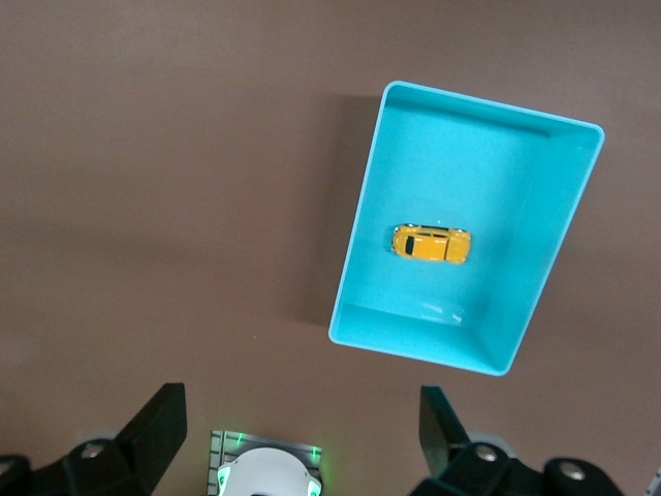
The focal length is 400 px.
- The car relative to the end effector axis, up/down, as seen from the wrist camera?
1) 2.4 centimeters down 2) 2.4 centimeters up
- 2)
- How far forward until the jaws are level with the car?
1) 138.5 centimeters 2) 37.2 centimeters 3) 267.5 centimeters 4) 71.7 centimeters
- 2)
- Is the car further left than the gripper is?
1) No 2) Yes
- 1)
- How far forward must the end effector still travel before its fingertips draw level with the bin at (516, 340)?
1) 32.3 centimeters 2) 22.9 centimeters
- 1)
- how much do we shift the wrist sideways to center the fingers on the bin
1) 24.4 centimeters left 2) 24.4 centimeters right
- 2)
